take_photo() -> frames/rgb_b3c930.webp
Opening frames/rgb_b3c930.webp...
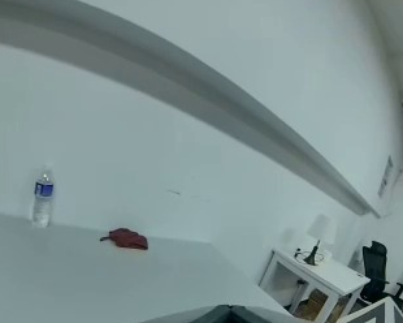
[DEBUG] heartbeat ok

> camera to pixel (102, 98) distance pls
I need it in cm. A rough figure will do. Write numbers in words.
sixty-three centimetres
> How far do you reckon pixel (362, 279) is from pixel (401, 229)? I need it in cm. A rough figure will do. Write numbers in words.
two hundred centimetres
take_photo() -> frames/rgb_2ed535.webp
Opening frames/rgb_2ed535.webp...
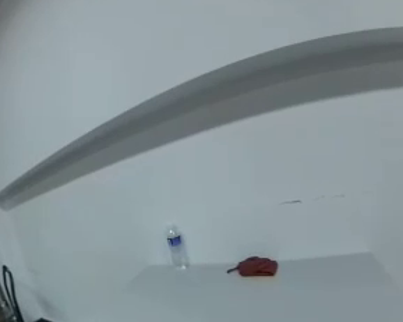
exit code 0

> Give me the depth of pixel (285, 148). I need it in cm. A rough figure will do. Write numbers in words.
seventy-five centimetres
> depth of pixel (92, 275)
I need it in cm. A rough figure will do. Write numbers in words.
ninety-nine centimetres
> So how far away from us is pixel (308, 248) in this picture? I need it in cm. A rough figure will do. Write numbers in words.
seventy-two centimetres
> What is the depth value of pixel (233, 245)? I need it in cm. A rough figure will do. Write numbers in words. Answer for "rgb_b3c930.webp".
ninety-seven centimetres
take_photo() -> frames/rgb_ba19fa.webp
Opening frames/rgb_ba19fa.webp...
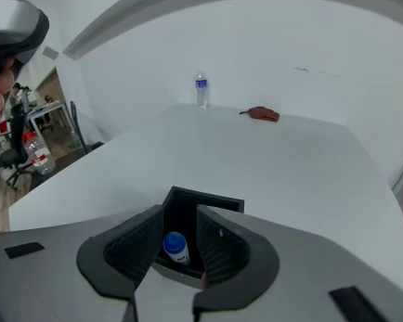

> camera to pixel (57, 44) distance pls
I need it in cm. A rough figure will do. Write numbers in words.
sixty-seven centimetres
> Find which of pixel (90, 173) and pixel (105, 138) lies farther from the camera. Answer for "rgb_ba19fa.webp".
pixel (105, 138)
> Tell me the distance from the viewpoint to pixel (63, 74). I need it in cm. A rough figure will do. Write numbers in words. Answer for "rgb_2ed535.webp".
eighty-five centimetres
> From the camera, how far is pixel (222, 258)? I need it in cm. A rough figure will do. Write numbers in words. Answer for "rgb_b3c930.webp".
seventy-seven centimetres
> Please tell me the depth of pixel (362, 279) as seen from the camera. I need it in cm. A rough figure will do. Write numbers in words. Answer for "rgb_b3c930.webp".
ninety-three centimetres
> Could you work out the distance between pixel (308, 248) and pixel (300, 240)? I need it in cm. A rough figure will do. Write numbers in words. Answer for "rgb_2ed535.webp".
four centimetres
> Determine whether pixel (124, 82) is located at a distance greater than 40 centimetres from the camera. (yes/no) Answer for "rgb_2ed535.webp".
yes
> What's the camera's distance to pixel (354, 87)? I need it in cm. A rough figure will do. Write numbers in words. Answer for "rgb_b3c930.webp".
one hundred twelve centimetres
